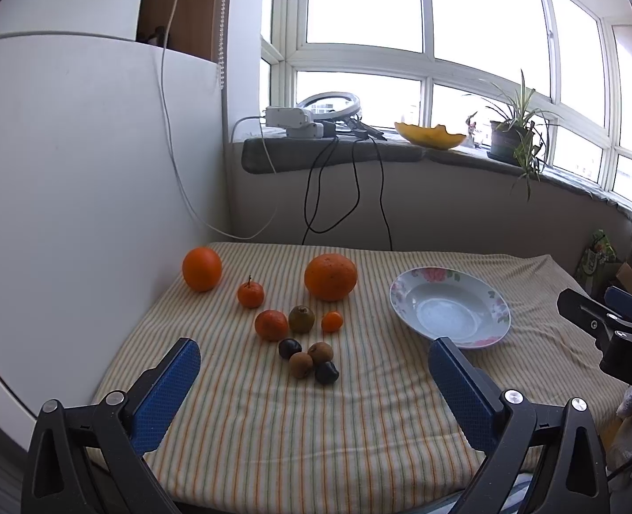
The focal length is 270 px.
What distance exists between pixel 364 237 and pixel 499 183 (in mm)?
396

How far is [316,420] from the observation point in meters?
0.218

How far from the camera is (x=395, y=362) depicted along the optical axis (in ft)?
0.917

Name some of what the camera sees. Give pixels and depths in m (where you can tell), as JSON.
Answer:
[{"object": "striped cloth", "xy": [275, 431], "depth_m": 0.206}, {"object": "green-brown kiwi", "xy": [301, 319], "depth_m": 0.323}, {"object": "flowered white plate", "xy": [449, 306], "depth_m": 0.359}, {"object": "white panel", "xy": [77, 210]}]

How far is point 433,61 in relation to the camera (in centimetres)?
100.2

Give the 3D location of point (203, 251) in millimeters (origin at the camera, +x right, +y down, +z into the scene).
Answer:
(-173, -9, 394)

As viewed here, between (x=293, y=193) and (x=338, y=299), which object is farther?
(x=293, y=193)

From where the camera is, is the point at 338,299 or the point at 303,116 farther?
the point at 303,116

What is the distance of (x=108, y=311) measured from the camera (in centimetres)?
26.3

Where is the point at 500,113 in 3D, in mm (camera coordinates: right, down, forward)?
(528, -412, 562)

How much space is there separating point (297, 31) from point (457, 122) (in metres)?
0.947

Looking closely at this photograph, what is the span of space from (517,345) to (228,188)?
2.226 feet

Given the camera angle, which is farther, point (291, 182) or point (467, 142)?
point (467, 142)

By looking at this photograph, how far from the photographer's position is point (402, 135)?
63.6cm

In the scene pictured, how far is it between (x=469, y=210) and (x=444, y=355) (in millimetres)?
640

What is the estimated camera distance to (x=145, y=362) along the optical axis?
260 mm

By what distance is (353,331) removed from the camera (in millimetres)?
333

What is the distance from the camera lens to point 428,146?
576mm
